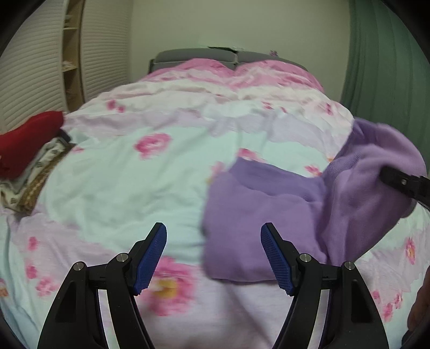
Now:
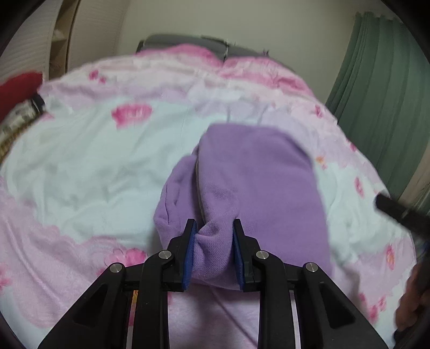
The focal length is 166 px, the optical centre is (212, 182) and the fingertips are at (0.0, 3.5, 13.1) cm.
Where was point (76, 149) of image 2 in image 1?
[109, 179]
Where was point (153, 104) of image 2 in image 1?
[171, 131]
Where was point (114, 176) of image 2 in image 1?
[144, 200]
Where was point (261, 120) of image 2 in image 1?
[273, 129]
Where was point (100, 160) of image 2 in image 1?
[131, 187]
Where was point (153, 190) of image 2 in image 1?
[179, 209]
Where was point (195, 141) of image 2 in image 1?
[212, 161]
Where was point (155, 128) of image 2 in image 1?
[175, 155]
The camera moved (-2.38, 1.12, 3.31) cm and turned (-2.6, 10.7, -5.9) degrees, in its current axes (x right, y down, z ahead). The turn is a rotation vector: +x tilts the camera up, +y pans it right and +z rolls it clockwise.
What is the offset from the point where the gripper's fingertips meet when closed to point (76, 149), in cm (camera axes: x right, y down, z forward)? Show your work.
Match in image 1: (109, 179)
Lens distortion: too large to triangulate
Depth by eye: about 16.3 cm
Right of the camera: about -18.3 cm
Down from the camera: about -4.4 cm
From the fingertips = (right, down, depth) - fingertips = (-18.3, -4.4, 16.3) - (0.0, 3.5, 13.1) = (-18.3, -7.9, 3.2) cm
Is that point where the fingertips would close? no
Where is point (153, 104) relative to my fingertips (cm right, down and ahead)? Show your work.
Match in image 1: (171, 131)
Lens distortion: too large to triangulate
Depth by eye: about 25.1 cm
Right of the camera: about -10.3 cm
Down from the camera: about -13.6 cm
From the fingertips = (right, down, depth) - fingertips = (-10.3, -13.6, 25.1) - (0.0, 3.5, 13.1) = (-10.3, -17.1, 12.0) cm
Is that point where the fingertips would close? no
